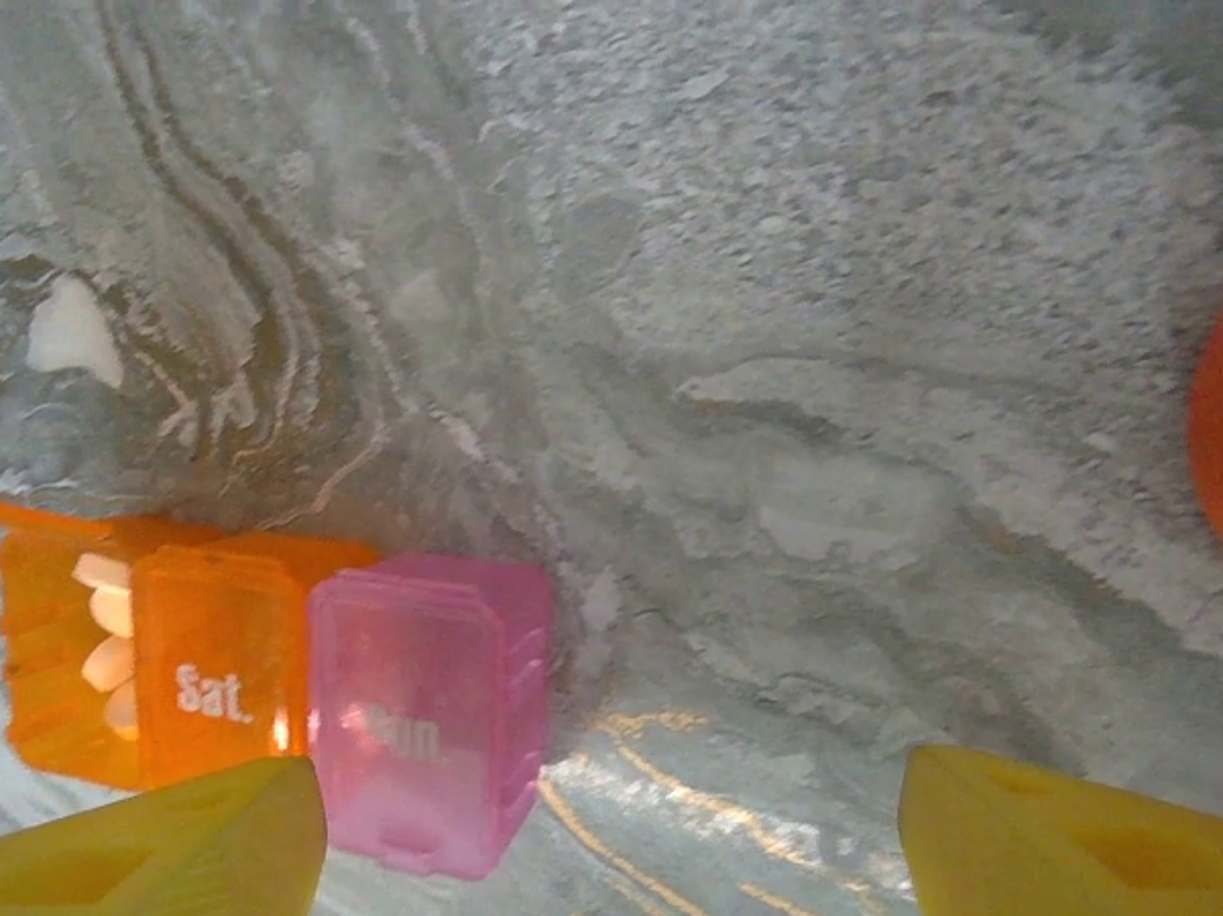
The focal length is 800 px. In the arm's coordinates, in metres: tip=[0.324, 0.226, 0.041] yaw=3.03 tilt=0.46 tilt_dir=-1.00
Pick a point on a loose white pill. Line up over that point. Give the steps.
Loose white pill: pixel (106, 664)
Where the gripper would land: (661, 714)
Error right in the image ≈ -0.089 m
Error up in the image ≈ 0.006 m
Image right, in the arm's axes = (cos(yaw), sin(yaw)) = (cos(3.03), sin(3.03)) = (-0.994, 0.111)
Image up, in the arm's axes = (-sin(yaw), cos(yaw)) = (-0.111, -0.994)
Move = error right × image right + error up × image up = -0.089 × (-0.994, 0.111) + 0.006 × (-0.111, -0.994) = (0.088, -0.016) m
Goal = tip + move = (0.324, 0.226) + (0.088, -0.016) = (0.412, 0.210) m
Length of the move = √(0.088² + (-0.016)²) = 0.089 m
Lined up already (within 0.02 m)? 0.089 ≥ 0.02, so no
